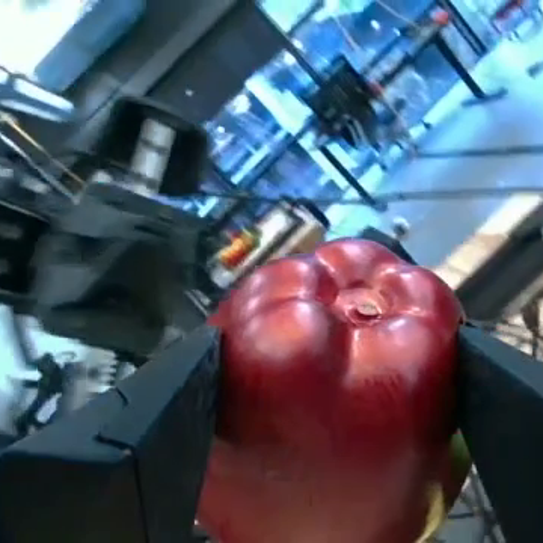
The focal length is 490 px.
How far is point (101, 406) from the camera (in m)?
0.068
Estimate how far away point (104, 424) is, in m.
0.063
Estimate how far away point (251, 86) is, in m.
4.106
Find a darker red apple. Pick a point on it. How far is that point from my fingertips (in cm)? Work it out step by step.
Where the fingertips would meet: pixel (349, 349), depth ≈ 10.9 cm
Darker red apple: pixel (331, 472), depth ≈ 9.0 cm
Ahead = object depth - fingertip depth = 9.0 - 10.9 = -1.9 cm
Right of the fingertips ≈ -0.5 cm
Down from the fingertips ≈ 2.0 cm
Total distance = sqrt(ahead^2 + right^2 + down^2) = sqrt((-1.9)^2 + (-0.5)^2 + 2.0^2) = 2.8 cm
